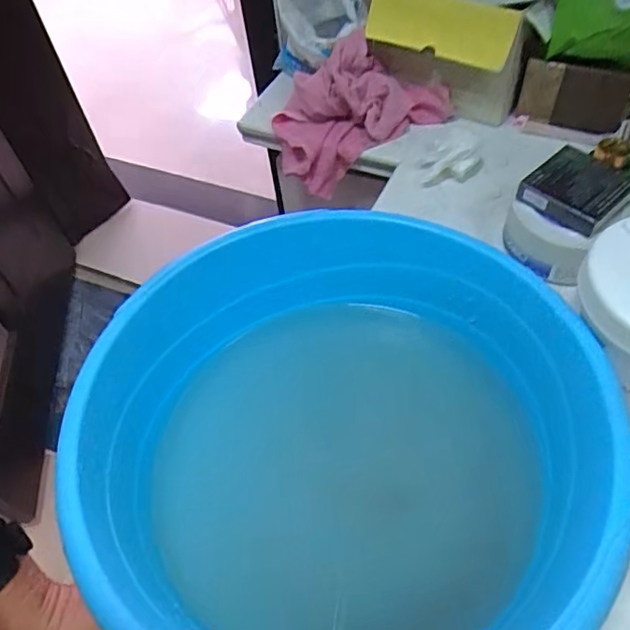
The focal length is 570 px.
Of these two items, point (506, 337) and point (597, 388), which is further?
point (506, 337)

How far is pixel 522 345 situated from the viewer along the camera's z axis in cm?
38.1

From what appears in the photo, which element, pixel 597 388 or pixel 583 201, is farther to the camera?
pixel 583 201

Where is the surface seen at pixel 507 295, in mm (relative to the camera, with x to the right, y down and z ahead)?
(127, -13, 380)

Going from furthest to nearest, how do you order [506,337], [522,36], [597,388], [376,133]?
[376,133], [522,36], [506,337], [597,388]

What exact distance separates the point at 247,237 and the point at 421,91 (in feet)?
1.140

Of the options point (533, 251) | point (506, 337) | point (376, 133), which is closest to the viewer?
point (506, 337)

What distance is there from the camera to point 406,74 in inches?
25.19

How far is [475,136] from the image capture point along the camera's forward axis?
0.584 metres

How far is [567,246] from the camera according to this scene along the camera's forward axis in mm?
469

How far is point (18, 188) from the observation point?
143.0 centimetres

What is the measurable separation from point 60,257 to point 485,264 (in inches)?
59.46

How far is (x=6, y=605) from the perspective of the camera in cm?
34.4

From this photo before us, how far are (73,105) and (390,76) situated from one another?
44.35 inches

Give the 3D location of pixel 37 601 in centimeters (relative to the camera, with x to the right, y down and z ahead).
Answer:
(-17.1, 17.7, 35.4)

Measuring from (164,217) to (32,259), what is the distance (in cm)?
48.2

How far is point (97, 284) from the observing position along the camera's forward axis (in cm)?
166.4

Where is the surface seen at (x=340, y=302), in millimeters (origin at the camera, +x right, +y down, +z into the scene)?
(21, -10, 460)

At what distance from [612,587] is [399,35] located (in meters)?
0.533

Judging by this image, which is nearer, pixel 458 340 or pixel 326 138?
pixel 458 340

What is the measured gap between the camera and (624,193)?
469mm

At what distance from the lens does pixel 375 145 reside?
26.35 inches

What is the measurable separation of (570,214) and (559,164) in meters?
0.055
